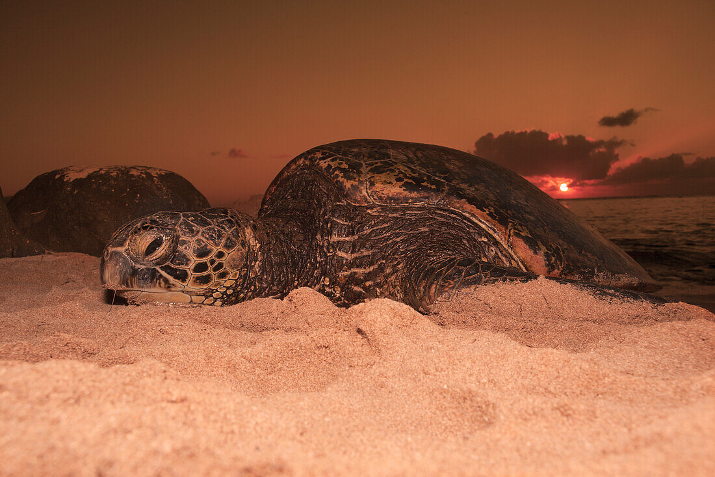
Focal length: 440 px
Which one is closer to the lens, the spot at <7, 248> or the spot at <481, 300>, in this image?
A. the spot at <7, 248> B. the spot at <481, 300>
B
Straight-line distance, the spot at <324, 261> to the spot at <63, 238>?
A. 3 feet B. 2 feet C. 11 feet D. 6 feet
A
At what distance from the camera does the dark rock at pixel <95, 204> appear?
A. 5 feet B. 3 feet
A
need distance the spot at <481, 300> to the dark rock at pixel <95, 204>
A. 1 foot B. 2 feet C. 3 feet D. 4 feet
D
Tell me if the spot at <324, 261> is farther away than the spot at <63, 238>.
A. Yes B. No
B
